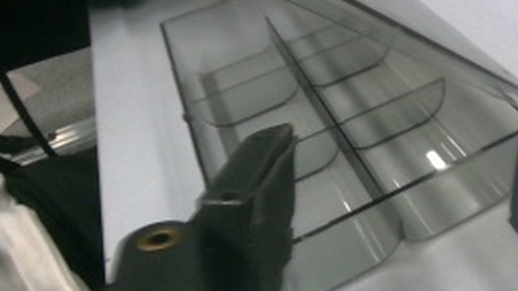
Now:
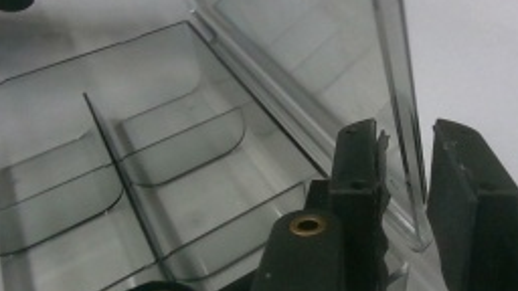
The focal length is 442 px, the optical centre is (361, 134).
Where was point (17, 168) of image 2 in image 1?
[217, 73]
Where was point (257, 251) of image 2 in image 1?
[402, 135]
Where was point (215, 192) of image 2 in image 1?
[365, 94]
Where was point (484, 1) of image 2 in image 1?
out of view
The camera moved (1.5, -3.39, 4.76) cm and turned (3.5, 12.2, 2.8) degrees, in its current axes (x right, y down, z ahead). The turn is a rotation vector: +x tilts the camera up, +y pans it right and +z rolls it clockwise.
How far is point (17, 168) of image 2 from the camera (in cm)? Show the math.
Match in image 1: (217, 73)
Lens distortion: small
Without the rotation = (217, 73) rotated by (-3.5, -12.2, -2.8) degrees = (102, 106)
Disparity in x = 102 - 17 = 85 px
Pixels from centre = 102 - 361 = -259 px
Depth = (focal length * move right - pixels from centre * move ahead) / disparity = (442 * 1.5 - (-259) * 4.76) / 85 = (663 - (-1232.84)) / 85 = 1895.84 / 85 = 22.3 cm
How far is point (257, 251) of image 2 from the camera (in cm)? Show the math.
Match in image 1: (402, 135)
Lens distortion: small
Without the rotation = (402, 135) rotated by (-3.5, -12.2, -2.8) degrees = (308, 162)
Disparity in y = 162 - 251 = -89 px
Pixels from centre = 162 - 134 = 28 px
Depth = (focal length * move down - pixels from centre * move ahead) / disparity = (442 * (-3.39) - 28 * 4.76) / (-89) = (-1498.38 - 133.28) / (-89) = -1631.66 / (-89) = 18.3 cm
